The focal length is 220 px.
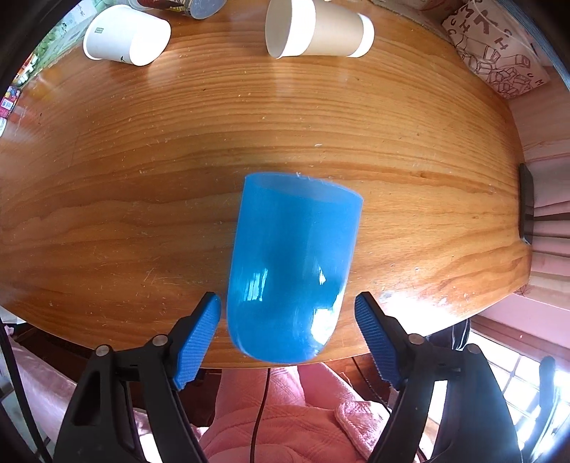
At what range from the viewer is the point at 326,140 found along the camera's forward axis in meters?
0.163

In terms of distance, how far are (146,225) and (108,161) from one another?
76 millimetres

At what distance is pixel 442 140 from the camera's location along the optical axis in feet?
0.594

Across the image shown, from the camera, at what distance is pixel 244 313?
0.341 ft

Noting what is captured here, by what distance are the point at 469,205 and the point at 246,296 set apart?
0.262 meters

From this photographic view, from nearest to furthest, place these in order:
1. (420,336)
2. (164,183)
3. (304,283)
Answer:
(420,336)
(304,283)
(164,183)

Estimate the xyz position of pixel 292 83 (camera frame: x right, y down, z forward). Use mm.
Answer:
(6, -135, 157)

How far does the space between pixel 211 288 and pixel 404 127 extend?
9.02 inches

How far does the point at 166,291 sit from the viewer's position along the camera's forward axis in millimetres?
150

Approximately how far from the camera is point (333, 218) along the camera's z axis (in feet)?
0.333

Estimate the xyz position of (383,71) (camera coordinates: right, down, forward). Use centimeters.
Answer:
(10.8, -18.2, 16.9)

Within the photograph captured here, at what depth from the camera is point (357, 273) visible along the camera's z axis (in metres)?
0.171

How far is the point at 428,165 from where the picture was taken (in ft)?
0.584

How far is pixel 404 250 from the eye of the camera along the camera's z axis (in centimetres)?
17.6

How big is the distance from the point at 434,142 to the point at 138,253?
0.303 meters

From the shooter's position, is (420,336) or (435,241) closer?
(420,336)

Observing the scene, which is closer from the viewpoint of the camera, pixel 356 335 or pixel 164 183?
pixel 164 183
